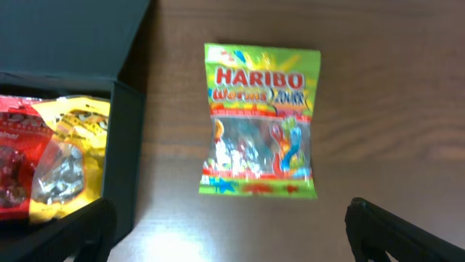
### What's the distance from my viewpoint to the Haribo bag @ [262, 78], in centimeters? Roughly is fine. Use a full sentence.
The depth of the Haribo bag @ [262, 78] is 29 centimeters.

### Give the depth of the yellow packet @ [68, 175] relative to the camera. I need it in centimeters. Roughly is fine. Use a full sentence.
The yellow packet @ [68, 175] lies at roughly 27 centimeters from the camera.

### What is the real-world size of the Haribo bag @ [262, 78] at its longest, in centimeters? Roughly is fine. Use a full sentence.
The maximum extent of the Haribo bag @ [262, 78] is roughly 18 centimeters.

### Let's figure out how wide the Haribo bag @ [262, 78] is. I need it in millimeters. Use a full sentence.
The width of the Haribo bag @ [262, 78] is 122 millimeters.

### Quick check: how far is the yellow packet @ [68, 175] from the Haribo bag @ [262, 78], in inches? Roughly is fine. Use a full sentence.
The direct distance between the yellow packet @ [68, 175] and the Haribo bag @ [262, 78] works out to 10 inches.

